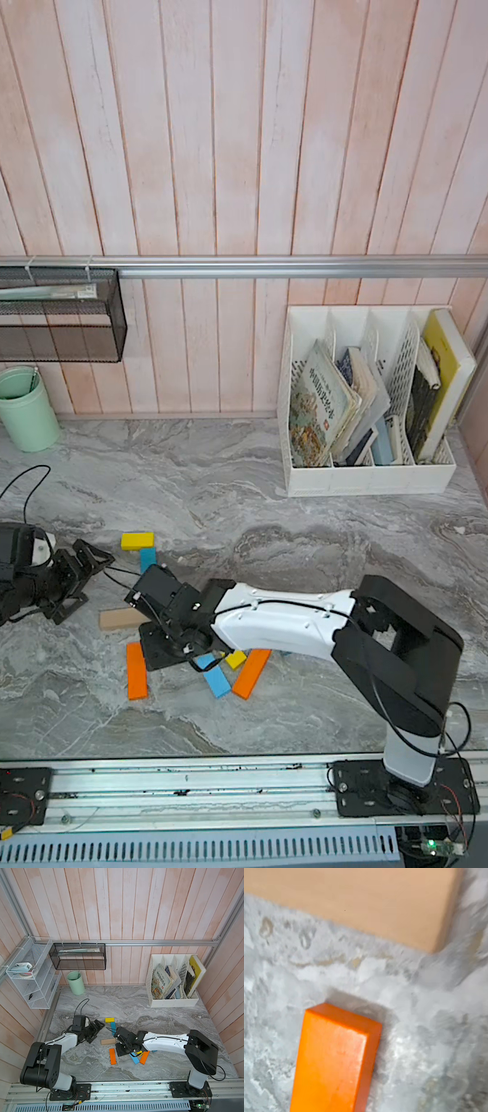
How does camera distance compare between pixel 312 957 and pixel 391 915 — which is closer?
pixel 391 915

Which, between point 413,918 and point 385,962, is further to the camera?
point 385,962

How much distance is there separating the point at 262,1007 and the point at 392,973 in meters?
0.067

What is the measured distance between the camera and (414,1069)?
0.119 meters

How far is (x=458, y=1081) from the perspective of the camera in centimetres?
11.1

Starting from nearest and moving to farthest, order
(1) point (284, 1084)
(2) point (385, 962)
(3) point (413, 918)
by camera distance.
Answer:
1. (3) point (413, 918)
2. (2) point (385, 962)
3. (1) point (284, 1084)

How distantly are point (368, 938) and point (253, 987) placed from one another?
0.062 meters

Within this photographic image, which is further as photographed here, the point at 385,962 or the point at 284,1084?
the point at 284,1084

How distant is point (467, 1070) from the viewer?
110 mm

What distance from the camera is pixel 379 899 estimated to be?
0.331 ft

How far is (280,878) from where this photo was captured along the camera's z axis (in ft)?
0.384

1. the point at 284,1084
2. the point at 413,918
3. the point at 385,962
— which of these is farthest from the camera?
the point at 284,1084

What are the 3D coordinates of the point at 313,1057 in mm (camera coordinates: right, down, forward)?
(-19, 24, 121)

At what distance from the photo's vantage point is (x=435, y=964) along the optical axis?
0.110 metres

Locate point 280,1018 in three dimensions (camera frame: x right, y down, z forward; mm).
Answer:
(-37, 12, 144)

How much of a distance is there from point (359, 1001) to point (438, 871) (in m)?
0.057

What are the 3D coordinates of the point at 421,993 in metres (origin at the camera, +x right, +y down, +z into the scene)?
(0.022, 0.001, 0.113)

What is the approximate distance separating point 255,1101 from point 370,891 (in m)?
0.114

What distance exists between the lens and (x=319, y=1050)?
11.9 centimetres

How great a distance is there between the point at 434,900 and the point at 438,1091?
6.8 centimetres

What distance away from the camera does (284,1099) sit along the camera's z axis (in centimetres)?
15.0

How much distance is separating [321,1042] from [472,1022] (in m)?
0.057

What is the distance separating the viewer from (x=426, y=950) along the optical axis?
9.6 cm
